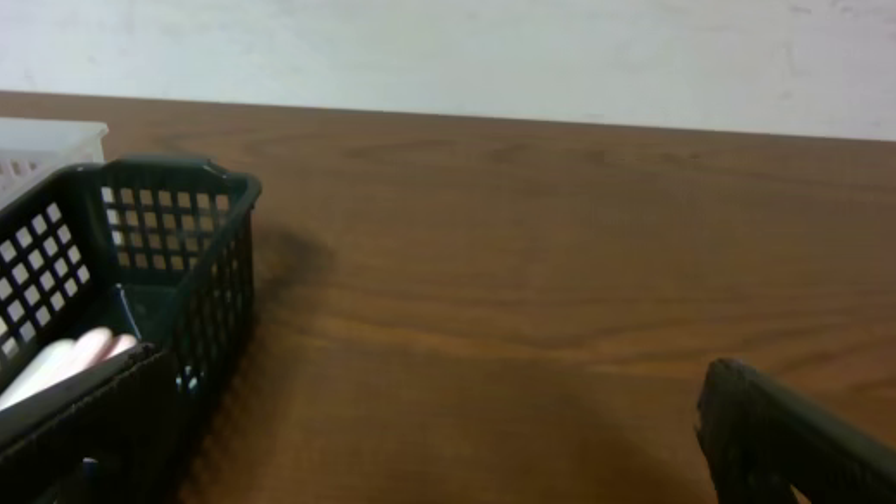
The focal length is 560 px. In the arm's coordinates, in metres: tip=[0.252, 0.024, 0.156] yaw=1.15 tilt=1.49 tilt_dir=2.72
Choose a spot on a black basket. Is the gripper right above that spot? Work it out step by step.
Black basket: pixel (114, 251)
Spot straight below the gripper: below the image
Gap right in the image ≈ -0.205 m
Gap up in the image ≈ 0.217 m
Image right, in the arm's axes = (cos(yaw), sin(yaw)) = (cos(1.15), sin(1.15)) = (0.408, 0.913)
Image up, in the arm's axes = (-sin(yaw), cos(yaw)) = (-0.913, 0.408)
Move = gap right · image right + gap up · image up = -0.205 · (0.408, 0.913) + 0.217 · (-0.913, 0.408) = (-0.282, -0.099) m
Target = tip + move = (0.252, 0.024) + (-0.282, -0.099) = (-0.030, -0.075) m
Length of the move = √((-0.282)² + (-0.099)²) = 0.299 m
Lined up (within 0.02 m)? 0.299 ≥ 0.02, so no
